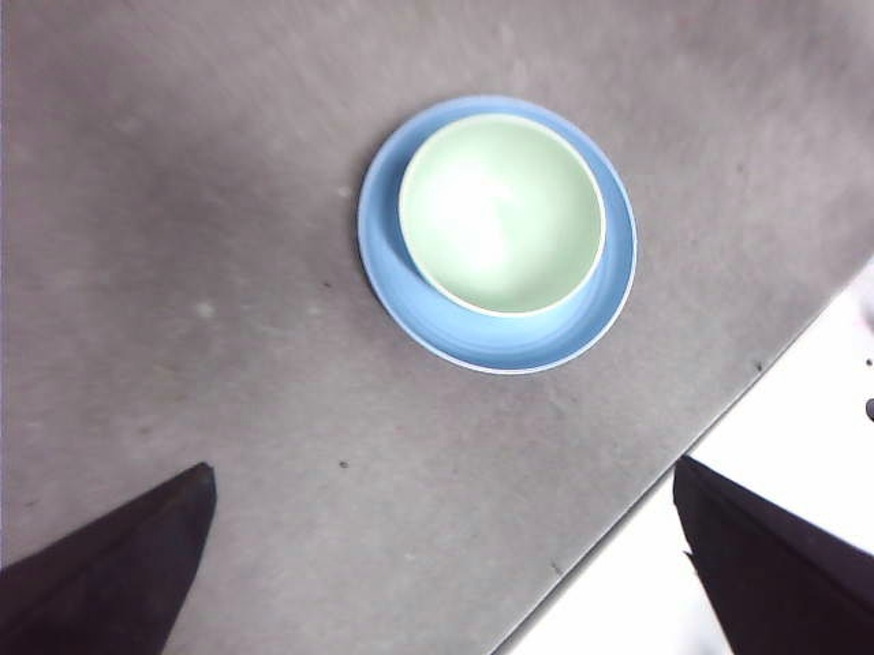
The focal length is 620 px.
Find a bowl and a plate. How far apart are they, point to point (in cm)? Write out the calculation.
Bowl: at (499, 201), depth ≈ 45.4 cm
Plate: at (481, 341), depth ≈ 43.2 cm
Gap across the image ≈ 10.4 cm
Depth gap = 45.4 - 43.2 = 2.2 cm
Total distance = √(gap across the image² + depth gap²) = √(10.4² + 2.2²) = 10.6 cm
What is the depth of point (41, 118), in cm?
41.7
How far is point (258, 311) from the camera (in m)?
0.416
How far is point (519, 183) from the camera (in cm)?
44.8
